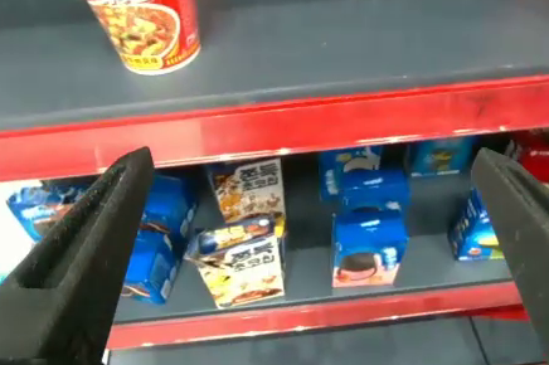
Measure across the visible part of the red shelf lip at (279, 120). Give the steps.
Physical span ~ 3.6 cm
Edges: (278, 102), (282, 148)
Span in the image = sqrt((282 - 278)**2 + (148 - 102)**2) = 46 px
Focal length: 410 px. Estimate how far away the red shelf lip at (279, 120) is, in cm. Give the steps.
Depth = focal length * physical span / span in the image = 410 * 3.6 / 46 = 32.1 cm
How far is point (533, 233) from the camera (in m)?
0.093
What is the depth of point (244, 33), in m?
0.355
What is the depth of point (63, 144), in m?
0.309
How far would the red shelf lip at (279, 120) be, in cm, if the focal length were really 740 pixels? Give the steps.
Depth = focal length * physical span / span in the image = 740 * 3.6 / 46 = 57.9 cm
